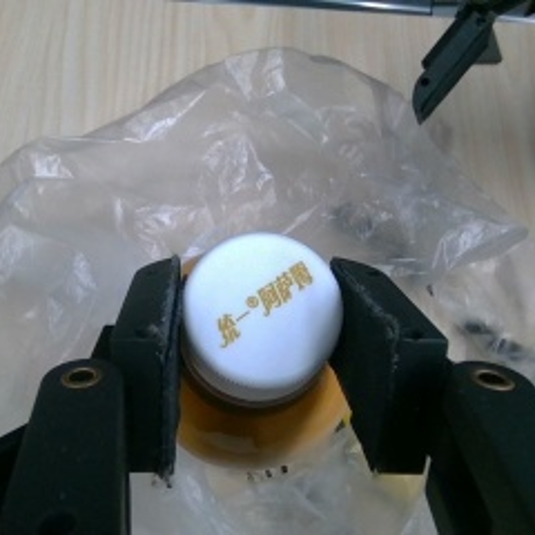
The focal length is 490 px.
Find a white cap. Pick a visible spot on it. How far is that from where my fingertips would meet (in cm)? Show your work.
Where the fingertips would meet: pixel (255, 299), depth ≈ 11.4 cm
White cap: pixel (261, 288), depth ≈ 9.2 cm
Forward = object depth - fingertip depth = 9.2 - 11.4 = -2.2 cm
Right of the fingertips ≈ -0.1 cm
Down from the fingertips ≈ -0.4 cm
Total distance = √(forward² + right² + down²) = √((-2.2)² + (-0.1)² + (-0.4)²) = 2.2 cm
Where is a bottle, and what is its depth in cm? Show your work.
Pixel: (264, 406)
Edge pixels: (263, 235), (263, 467)
Apparent size = 467 - 235 = 232 px
Real size ≈ 4.7 cm
Depth = focal length · real size / apparent size = 490 · 4.7 / 232 = 9.9 cm
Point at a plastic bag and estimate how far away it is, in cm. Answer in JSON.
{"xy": [281, 146], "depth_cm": 24.0}
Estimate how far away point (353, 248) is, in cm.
24.7
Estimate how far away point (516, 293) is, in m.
0.263
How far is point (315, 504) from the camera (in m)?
0.211
